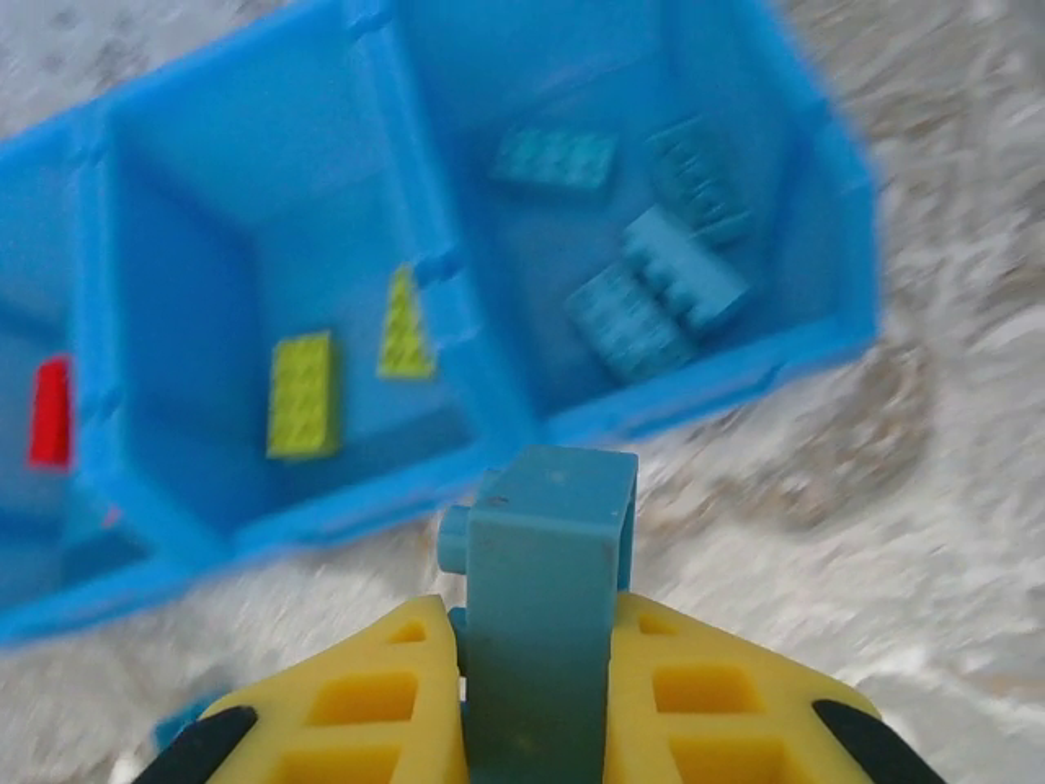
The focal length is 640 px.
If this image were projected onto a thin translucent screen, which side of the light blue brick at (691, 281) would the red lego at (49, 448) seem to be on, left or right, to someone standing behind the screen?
Right
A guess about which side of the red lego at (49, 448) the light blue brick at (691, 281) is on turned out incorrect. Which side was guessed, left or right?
Left
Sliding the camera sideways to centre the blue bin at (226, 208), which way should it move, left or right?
Left
